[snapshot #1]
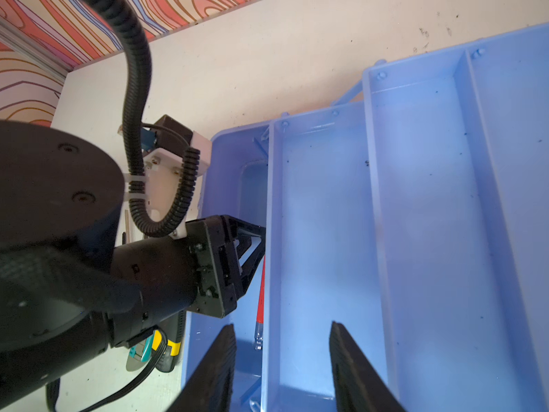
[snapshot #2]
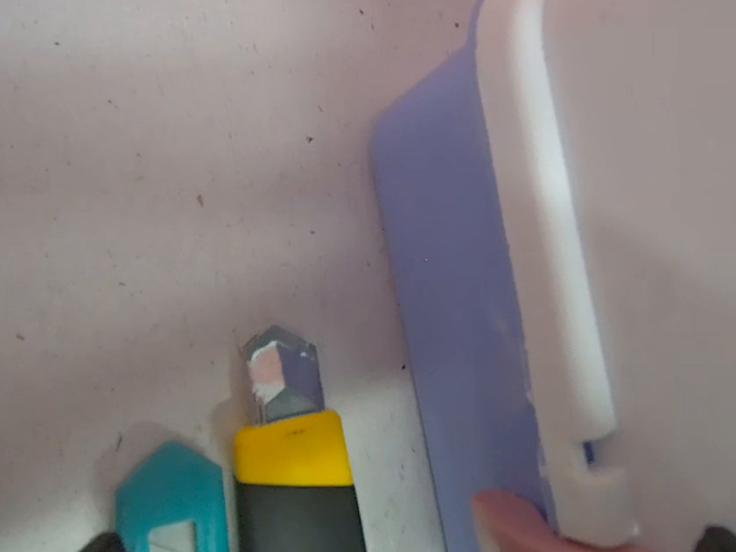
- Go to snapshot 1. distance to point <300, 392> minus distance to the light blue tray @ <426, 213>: 28 mm.
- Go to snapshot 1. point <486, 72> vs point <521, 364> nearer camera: Point <521, 364>.
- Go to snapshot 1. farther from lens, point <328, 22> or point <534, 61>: Point <328, 22>.
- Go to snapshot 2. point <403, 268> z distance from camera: 173 mm.
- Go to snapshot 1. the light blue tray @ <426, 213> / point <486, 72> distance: 98 mm.
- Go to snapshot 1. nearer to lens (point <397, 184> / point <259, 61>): Point <397, 184>.
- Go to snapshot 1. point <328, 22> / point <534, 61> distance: 287 mm.
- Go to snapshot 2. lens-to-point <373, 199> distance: 180 mm.
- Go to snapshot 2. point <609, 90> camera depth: 97 mm.
